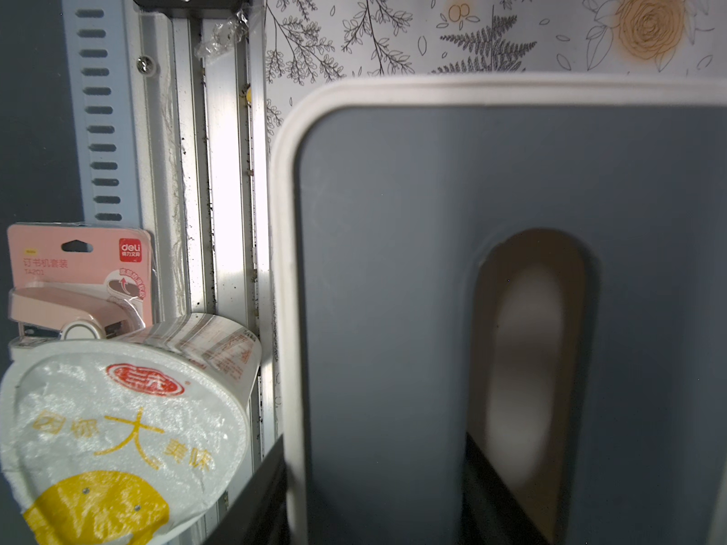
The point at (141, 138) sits 211 mm from the camera.
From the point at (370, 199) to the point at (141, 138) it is 220 mm.
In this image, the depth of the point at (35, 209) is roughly 219 mm.
